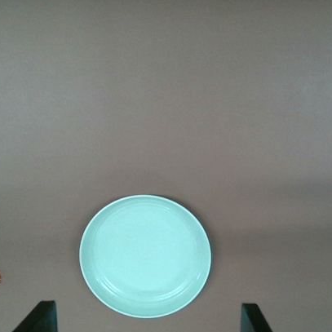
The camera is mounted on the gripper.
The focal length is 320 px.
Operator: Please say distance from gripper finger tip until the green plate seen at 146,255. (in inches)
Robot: The gap between the jaw tips and the green plate seen at 146,255 is about 13.2 inches.
